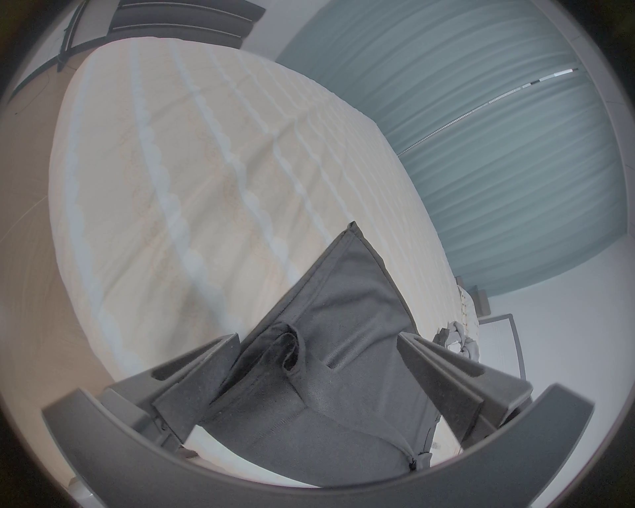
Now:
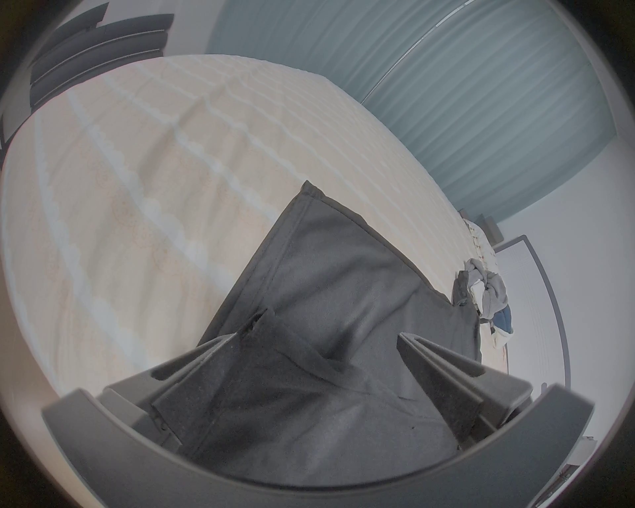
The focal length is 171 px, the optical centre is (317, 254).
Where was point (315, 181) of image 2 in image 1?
[358, 223]
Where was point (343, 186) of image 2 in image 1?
[374, 232]
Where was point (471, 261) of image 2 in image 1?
[455, 323]
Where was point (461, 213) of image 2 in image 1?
[457, 280]
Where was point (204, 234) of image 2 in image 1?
[286, 236]
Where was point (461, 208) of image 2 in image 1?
[458, 275]
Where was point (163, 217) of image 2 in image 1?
[259, 211]
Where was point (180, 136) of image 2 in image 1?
[276, 148]
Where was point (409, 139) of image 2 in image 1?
[429, 200]
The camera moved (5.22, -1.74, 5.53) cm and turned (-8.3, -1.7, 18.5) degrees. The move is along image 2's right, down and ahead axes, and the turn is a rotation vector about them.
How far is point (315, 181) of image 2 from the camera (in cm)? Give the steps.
Match in image 1: (358, 223)
Lens distortion: small
Without the rotation = (358, 223) rotated by (8.3, 1.7, -18.5) degrees = (349, 184)
Parallax in x = 349 − 315 = 34 px
Pixels from centre = 349 − 317 = 32 px
Depth = (focal length × move right − pixels from centre × move ahead) ÷ parallax = (171 × 5.22 − 32 × 5.53) ÷ 34 = (892.62 − 176.96) ÷ 34 = 715.66 ÷ 34 = 21.0 cm
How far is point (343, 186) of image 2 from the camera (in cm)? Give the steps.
Match in image 1: (374, 232)
Lens distortion: small
Without the rotation = (374, 232) rotated by (8.3, 1.7, -18.5) degrees = (367, 187)
Parallax in x = 367 − 343 = 24 px
Pixels from centre = 367 − 317 = 50 px
Depth = (focal length × move right − pixels from centre × move ahead) ÷ parallax = (171 × 5.22 − 50 × 5.53) ÷ 24 = (892.62 − 276.5) ÷ 24 = 616.12 ÷ 24 = 25.7 cm
